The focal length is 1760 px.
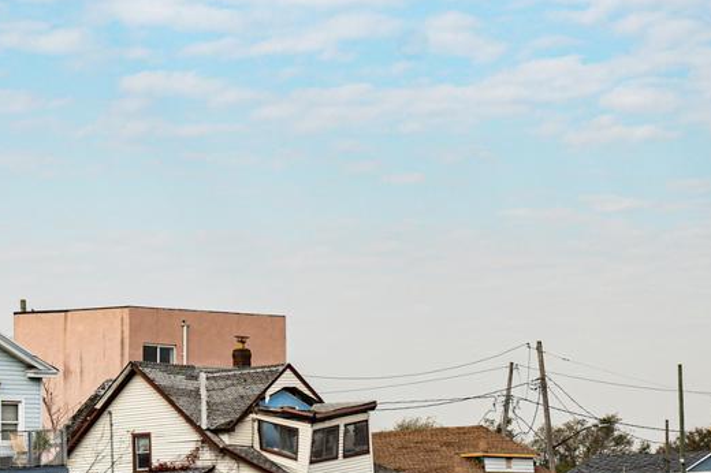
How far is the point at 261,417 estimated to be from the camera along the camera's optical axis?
219 ft

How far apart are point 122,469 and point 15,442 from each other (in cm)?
748

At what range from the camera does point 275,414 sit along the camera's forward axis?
219 feet

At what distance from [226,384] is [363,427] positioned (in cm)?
565

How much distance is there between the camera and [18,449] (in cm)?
6071

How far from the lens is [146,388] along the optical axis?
68.1 metres

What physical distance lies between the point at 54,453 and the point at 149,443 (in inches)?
268

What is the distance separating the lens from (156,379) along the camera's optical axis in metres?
68.0

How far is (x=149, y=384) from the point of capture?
6778cm

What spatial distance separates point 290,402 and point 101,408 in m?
7.47

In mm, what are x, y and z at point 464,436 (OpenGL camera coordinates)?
(4806, -8862, -77727)

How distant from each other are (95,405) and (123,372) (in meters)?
2.44

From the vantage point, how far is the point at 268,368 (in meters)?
69.5

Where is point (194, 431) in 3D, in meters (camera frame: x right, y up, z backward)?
(-6.11, -7.41, -66.47)

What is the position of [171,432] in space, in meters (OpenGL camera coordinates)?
(-7.08, -7.55, -67.24)

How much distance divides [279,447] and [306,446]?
1061mm

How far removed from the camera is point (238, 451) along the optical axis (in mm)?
65643

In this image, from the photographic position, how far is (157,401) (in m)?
67.8
